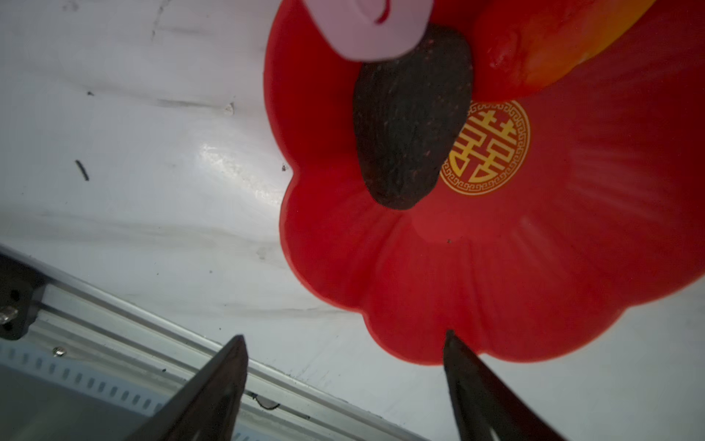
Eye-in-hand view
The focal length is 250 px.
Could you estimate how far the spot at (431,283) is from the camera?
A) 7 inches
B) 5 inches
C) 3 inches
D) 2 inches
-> A
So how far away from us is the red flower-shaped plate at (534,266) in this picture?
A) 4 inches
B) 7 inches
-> B
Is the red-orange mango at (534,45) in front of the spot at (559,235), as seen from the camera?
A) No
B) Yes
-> B
